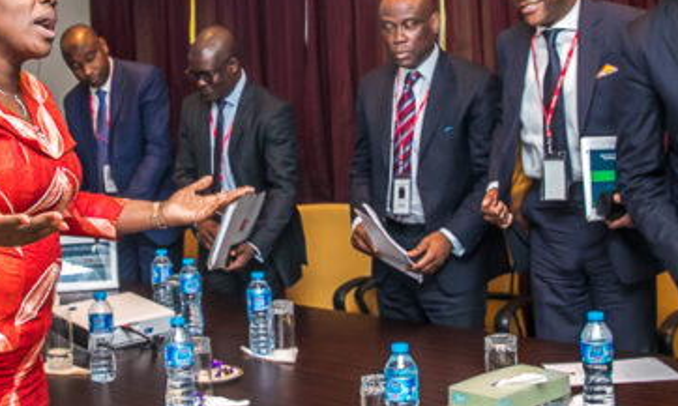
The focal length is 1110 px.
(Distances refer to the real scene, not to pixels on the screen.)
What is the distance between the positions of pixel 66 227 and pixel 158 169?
3.20 m

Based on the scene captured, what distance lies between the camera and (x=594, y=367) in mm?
2507

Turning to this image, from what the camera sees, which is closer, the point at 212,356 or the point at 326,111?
the point at 212,356

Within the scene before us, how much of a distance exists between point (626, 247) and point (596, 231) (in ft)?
0.46

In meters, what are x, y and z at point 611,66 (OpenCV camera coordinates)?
(0.96, -0.48, 3.86)

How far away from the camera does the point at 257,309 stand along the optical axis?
3.34 metres

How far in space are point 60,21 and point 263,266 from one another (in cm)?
405

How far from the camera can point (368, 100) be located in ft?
15.3

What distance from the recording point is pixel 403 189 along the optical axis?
4.44m

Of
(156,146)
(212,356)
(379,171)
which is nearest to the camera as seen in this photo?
(212,356)

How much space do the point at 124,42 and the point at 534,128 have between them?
4.78 meters

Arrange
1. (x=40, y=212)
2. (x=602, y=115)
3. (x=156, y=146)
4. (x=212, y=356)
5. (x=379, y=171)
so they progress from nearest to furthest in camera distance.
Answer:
(x=40, y=212) → (x=212, y=356) → (x=602, y=115) → (x=379, y=171) → (x=156, y=146)

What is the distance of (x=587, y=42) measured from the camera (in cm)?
394

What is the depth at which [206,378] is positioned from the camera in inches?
119

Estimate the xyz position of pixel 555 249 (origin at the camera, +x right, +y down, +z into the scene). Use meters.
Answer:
(0.77, 0.17, 3.96)

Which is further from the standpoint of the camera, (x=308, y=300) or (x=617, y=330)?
(x=308, y=300)

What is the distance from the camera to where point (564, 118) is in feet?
13.0

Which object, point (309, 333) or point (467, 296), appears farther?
point (467, 296)

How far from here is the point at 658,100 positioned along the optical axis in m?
3.38

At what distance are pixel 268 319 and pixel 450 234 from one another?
1139 mm

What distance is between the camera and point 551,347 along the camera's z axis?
3139mm

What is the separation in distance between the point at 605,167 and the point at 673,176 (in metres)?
0.28

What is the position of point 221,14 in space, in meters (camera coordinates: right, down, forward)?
(-0.79, -1.28, 7.45)
